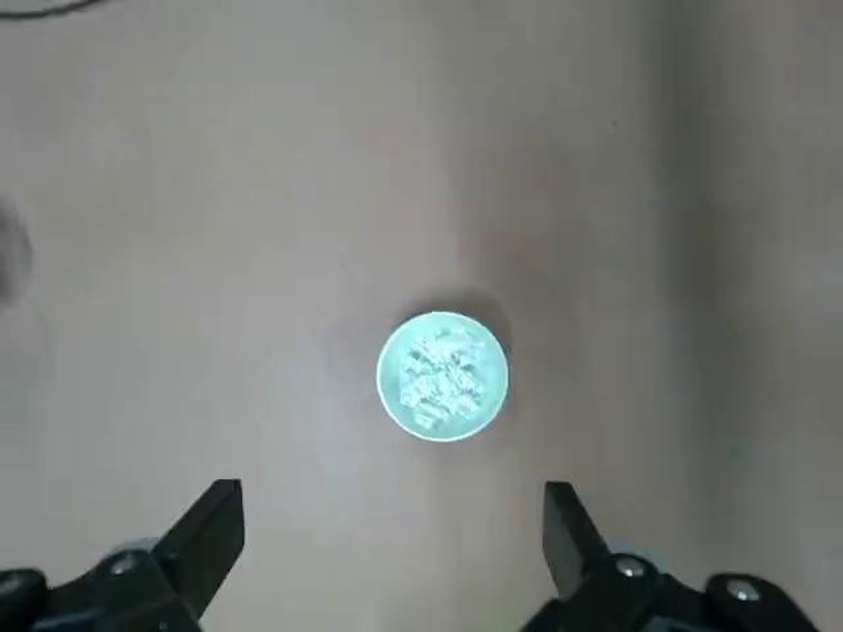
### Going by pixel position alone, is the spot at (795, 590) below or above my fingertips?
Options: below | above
below

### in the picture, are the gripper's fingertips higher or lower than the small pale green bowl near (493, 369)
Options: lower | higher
lower

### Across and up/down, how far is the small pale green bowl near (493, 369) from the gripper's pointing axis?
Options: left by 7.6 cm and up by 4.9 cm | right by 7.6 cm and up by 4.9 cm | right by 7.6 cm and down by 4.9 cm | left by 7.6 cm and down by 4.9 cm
right by 7.6 cm and down by 4.9 cm

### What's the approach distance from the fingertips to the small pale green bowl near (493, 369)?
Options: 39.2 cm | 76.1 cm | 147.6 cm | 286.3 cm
39.2 cm

